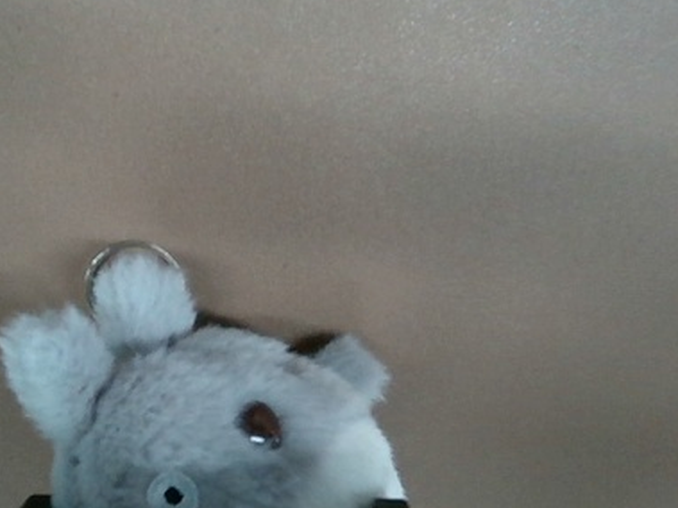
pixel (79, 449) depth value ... 13.3 cm
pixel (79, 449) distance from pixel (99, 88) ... 7.7 cm
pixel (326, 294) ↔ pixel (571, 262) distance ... 7.0 cm
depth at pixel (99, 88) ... 14.8 cm
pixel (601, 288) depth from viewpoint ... 20.4 cm
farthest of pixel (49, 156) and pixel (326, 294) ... pixel (326, 294)
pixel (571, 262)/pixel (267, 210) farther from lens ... pixel (571, 262)
